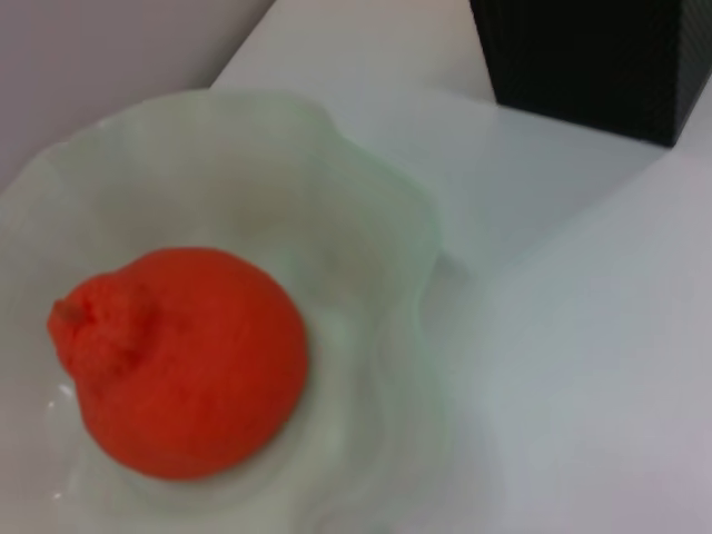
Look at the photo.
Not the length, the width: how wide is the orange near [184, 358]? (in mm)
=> about 79 millimetres
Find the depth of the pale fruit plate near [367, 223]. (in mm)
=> about 240 millimetres
